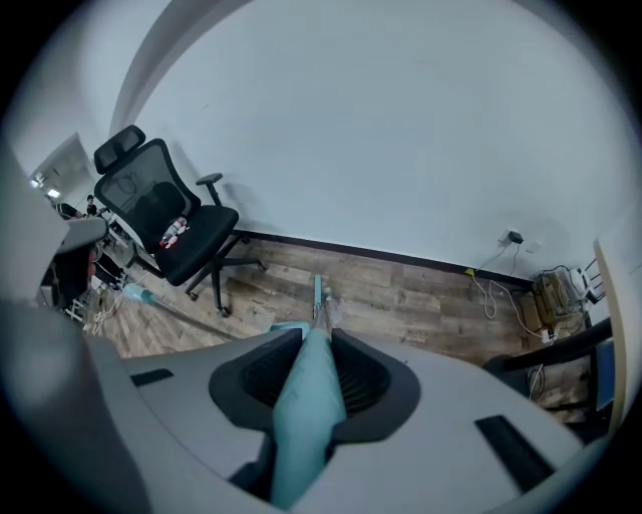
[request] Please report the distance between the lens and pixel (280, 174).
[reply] 697 mm
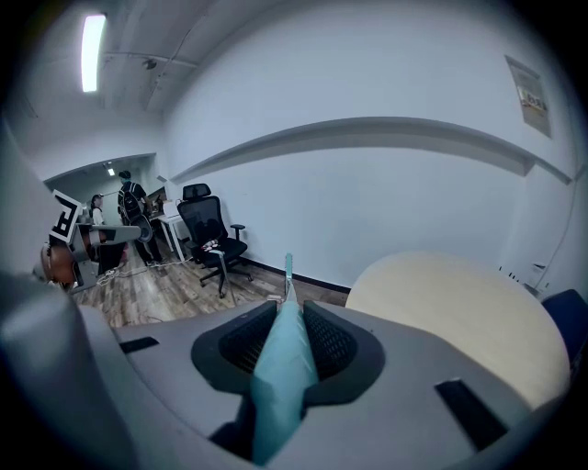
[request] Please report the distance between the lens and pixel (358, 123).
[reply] 719 mm
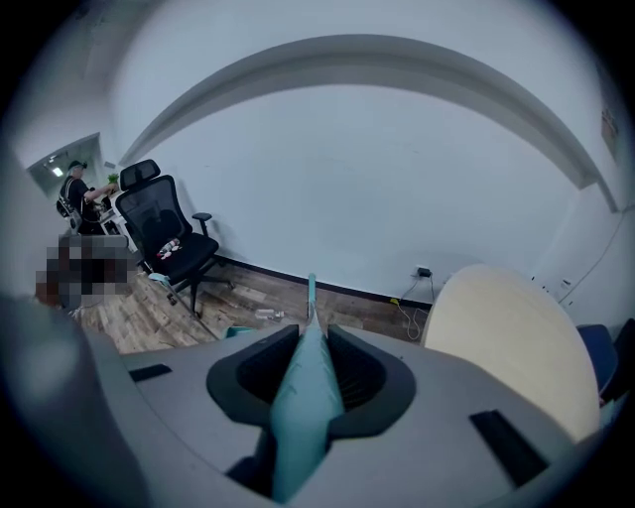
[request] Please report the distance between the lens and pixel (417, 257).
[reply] 806 mm
